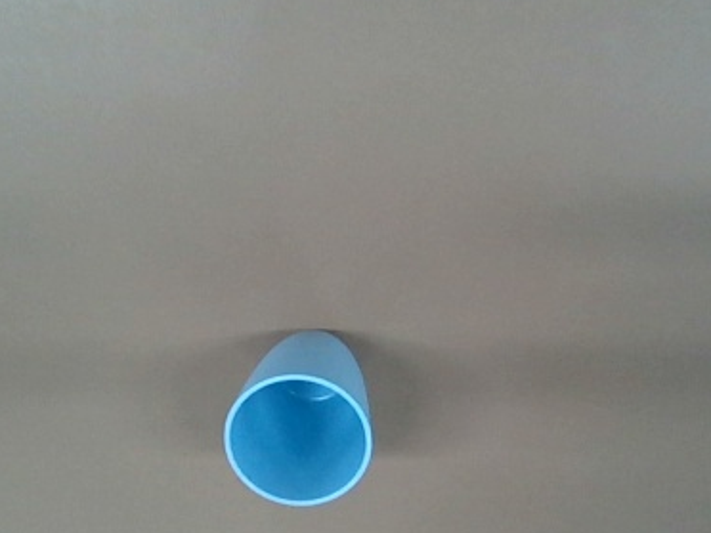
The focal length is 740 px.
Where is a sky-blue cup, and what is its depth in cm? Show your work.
Pixel: (299, 434)
Opposite edges: (261, 493), (352, 356)
Apparent size = √((352 − 261)² + (493 − 356)²) = 164 px
True size ≈ 9.6 cm
Depth = focal length × true size ÷ apparent size = 740 × 9.6 ÷ 164 = 43.3 cm
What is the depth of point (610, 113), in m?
0.43
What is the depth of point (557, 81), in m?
0.42
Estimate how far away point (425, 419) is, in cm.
50.3
